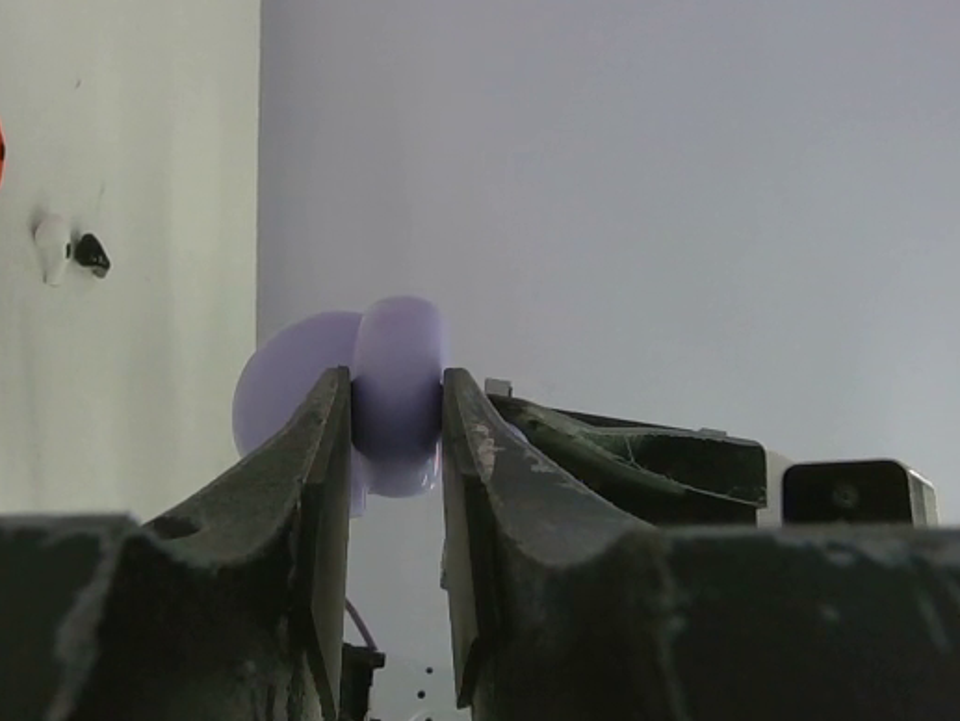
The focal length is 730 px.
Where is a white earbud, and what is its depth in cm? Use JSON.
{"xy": [54, 249], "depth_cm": 32.3}
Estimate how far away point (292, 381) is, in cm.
16.5
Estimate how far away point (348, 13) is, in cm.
77.3
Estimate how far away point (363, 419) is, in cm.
14.3
